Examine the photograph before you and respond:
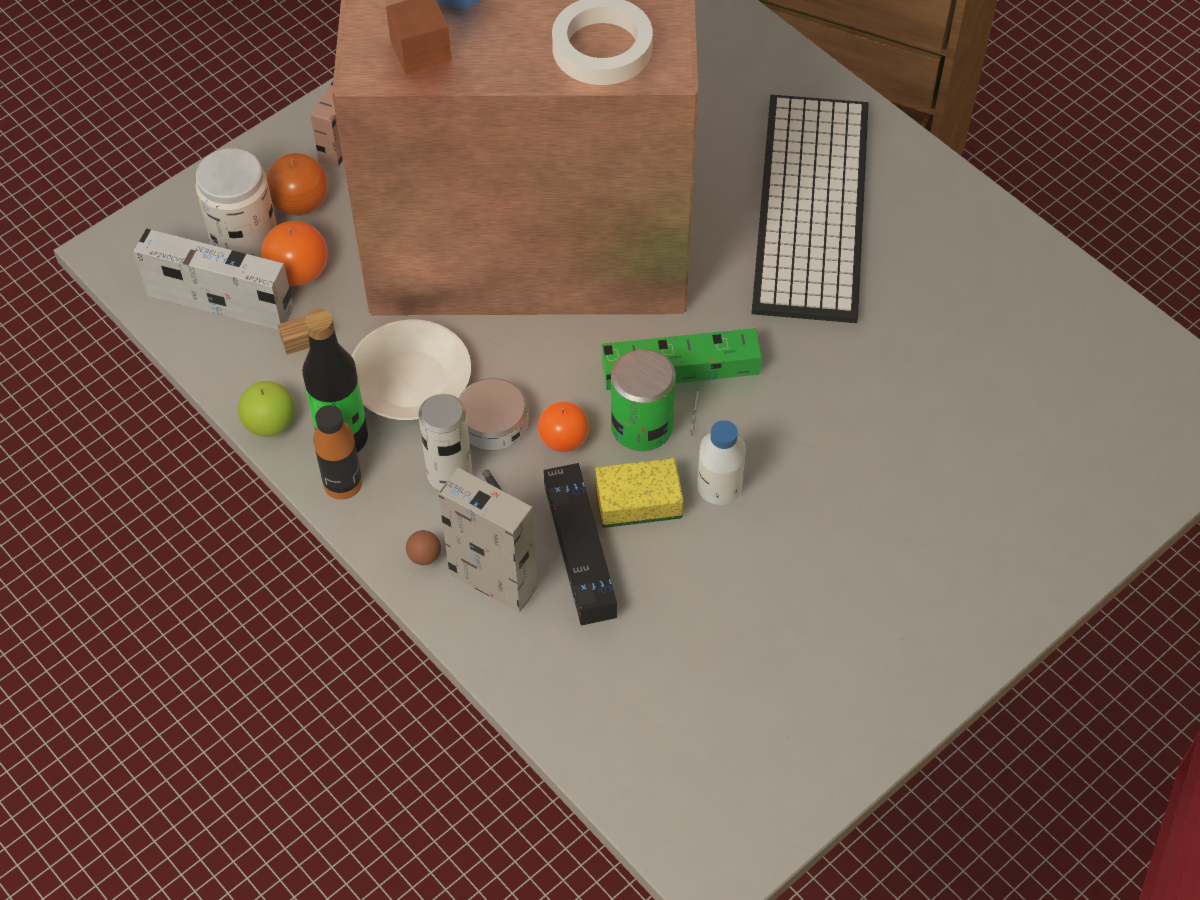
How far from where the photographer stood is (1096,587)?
2.232 meters

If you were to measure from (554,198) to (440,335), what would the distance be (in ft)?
0.822

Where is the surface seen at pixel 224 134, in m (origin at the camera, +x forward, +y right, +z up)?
(3.785, -0.718, 0.603)

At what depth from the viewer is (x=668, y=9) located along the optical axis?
7.169 feet

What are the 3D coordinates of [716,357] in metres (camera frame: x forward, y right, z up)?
(2.362, 0.139, 0.110)

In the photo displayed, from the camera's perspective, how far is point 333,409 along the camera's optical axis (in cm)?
219.8

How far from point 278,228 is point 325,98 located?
0.670 ft

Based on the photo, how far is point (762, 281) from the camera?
2.448 metres

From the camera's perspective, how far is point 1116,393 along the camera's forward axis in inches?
93.54

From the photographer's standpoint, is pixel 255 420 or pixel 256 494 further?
pixel 256 494

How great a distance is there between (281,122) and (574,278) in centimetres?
50.8

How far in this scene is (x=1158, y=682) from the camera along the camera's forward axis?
3.148 metres

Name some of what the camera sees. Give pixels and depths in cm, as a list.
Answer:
- keyboard (811, 210): 251.4 cm
- plate (409, 367): 239.5 cm

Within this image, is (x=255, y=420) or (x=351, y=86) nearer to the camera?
(x=351, y=86)

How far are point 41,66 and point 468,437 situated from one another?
202.9 centimetres

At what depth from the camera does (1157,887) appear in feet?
9.230

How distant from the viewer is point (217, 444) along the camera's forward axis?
340.0cm

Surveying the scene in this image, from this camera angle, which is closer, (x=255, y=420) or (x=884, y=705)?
(x=884, y=705)
